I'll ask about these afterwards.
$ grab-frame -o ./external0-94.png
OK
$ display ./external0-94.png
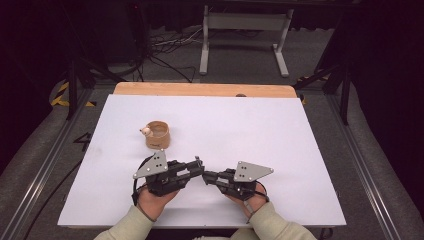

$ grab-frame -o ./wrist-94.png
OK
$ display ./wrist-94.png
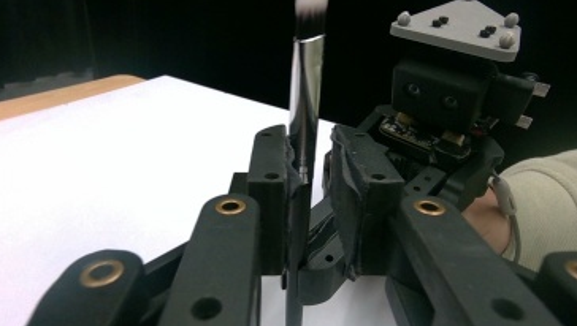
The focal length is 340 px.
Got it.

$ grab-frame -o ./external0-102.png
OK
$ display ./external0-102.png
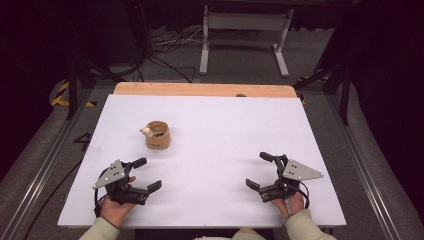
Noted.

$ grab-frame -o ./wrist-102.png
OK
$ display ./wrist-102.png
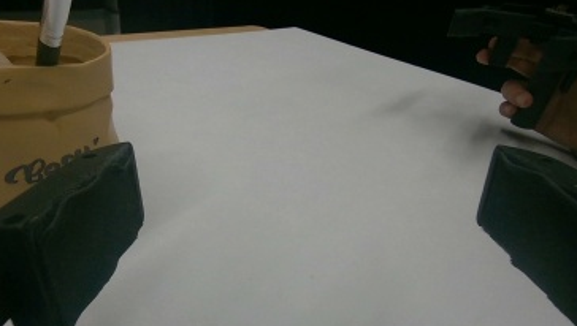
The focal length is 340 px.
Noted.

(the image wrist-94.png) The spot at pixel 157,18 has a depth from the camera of 1.21 m.
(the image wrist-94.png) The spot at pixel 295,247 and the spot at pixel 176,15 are 1.24 m apart.
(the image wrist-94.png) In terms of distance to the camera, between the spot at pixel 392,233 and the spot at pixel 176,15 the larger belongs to the spot at pixel 176,15.
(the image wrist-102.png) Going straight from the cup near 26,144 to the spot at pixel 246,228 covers 0.11 m.
